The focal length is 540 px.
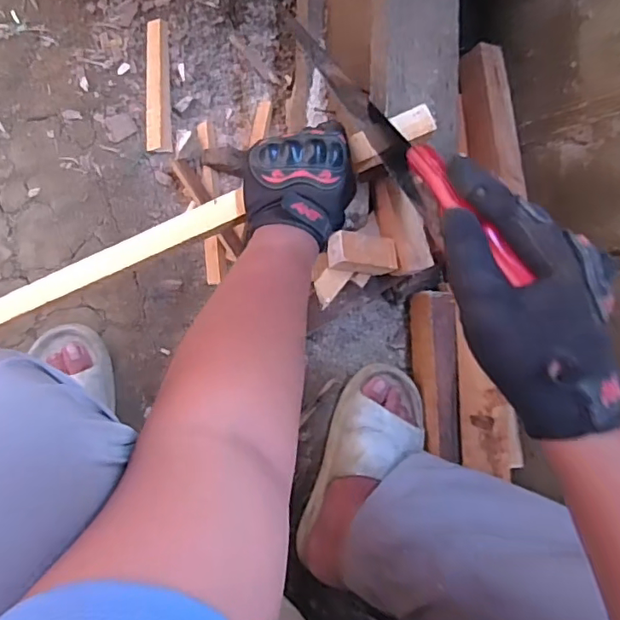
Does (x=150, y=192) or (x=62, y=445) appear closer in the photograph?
(x=62, y=445)

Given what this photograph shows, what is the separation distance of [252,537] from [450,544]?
0.401m

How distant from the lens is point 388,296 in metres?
0.802

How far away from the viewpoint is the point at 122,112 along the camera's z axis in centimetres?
67.6

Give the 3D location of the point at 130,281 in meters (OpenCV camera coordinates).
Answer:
(-0.243, -0.039, 0.690)

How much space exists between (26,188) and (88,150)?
0.097 metres

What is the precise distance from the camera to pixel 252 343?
32.7cm

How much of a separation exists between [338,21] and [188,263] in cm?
36.3

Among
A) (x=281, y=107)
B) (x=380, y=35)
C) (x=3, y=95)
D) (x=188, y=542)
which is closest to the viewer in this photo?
(x=188, y=542)

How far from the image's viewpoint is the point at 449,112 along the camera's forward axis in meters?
0.604

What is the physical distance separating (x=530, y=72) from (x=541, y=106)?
52mm

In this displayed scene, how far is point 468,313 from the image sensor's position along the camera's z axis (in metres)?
0.357

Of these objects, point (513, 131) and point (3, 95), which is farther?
point (513, 131)

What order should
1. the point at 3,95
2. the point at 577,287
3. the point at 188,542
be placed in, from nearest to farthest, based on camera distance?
the point at 188,542 → the point at 577,287 → the point at 3,95

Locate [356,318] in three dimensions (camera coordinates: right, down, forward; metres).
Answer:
(0.061, 0.008, 0.798)

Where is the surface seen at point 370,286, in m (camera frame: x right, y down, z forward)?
(0.076, -0.037, 0.756)

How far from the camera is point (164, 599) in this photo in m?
0.189

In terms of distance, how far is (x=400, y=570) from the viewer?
0.601m

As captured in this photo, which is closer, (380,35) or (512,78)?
(380,35)

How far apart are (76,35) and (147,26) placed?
0.097m

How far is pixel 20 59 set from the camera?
2.087ft

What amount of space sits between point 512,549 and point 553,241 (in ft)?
1.096

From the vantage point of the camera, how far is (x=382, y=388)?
76.3 cm
